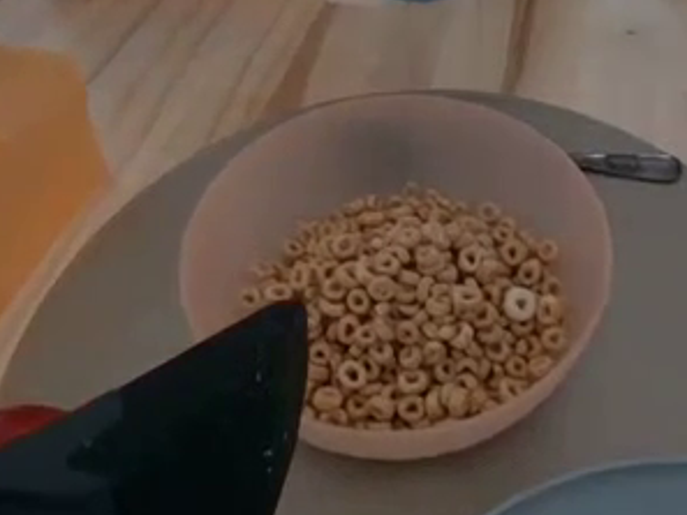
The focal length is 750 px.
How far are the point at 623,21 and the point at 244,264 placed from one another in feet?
1.049

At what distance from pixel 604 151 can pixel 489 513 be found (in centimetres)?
22.4

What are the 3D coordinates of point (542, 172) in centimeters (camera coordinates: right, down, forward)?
(9.1, -3.9, 33.0)

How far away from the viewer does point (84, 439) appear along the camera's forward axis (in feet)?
0.231

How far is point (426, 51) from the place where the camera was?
484 mm

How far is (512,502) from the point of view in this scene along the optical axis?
0.929ft

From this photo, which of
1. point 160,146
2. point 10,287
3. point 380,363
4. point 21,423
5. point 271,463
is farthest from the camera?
point 160,146

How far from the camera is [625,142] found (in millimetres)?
413

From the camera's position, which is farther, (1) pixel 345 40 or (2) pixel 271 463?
(1) pixel 345 40

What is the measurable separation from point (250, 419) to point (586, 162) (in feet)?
1.162

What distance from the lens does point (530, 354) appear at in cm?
30.5

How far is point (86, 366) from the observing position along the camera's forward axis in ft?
1.190

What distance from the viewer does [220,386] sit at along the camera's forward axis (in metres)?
0.080

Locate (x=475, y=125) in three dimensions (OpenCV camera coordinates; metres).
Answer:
(0.063, -0.063, 0.348)

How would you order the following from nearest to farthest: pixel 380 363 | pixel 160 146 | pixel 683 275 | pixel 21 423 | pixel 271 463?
1. pixel 271 463
2. pixel 21 423
3. pixel 380 363
4. pixel 683 275
5. pixel 160 146

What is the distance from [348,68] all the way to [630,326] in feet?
0.813

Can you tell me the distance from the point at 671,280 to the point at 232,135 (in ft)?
0.855

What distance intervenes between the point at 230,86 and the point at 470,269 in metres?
0.236

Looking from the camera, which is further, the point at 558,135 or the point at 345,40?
the point at 345,40

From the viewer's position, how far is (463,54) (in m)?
0.479

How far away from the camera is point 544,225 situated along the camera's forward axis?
1.101ft

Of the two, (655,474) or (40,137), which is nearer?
(655,474)

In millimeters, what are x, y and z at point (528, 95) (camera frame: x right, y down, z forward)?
(114, -100, 447)
